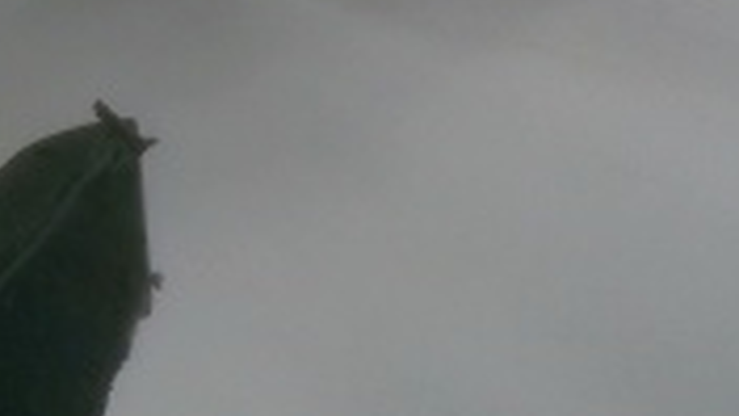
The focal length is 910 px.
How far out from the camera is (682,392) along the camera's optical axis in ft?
0.617

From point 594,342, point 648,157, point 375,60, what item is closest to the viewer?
point 594,342

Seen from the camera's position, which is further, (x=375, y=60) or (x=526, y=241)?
(x=375, y=60)

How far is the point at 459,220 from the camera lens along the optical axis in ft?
0.756

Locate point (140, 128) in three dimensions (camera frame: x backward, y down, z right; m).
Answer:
(-0.270, -0.024, -0.067)

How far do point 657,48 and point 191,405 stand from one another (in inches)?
6.89

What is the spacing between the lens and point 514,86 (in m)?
0.270

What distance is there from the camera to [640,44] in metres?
0.281

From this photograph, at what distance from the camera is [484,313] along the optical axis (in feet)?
0.682

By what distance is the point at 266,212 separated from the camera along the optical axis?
0.238 meters

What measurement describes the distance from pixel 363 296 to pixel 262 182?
0.164 ft

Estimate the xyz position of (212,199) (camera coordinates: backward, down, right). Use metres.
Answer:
(-0.244, -0.003, -0.041)

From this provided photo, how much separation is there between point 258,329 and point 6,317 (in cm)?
14.3

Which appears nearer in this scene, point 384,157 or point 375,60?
point 384,157

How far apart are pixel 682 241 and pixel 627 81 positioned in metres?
0.067

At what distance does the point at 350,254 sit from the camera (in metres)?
0.225

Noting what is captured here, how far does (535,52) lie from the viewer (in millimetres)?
282

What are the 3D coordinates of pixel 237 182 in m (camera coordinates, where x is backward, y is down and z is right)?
(-0.248, -0.007, -0.035)

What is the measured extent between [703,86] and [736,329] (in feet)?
0.301

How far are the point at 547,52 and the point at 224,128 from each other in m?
0.102

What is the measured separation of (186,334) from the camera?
8.32 inches

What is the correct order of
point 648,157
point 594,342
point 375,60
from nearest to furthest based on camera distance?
1. point 594,342
2. point 648,157
3. point 375,60

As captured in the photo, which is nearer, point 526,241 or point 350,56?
point 526,241
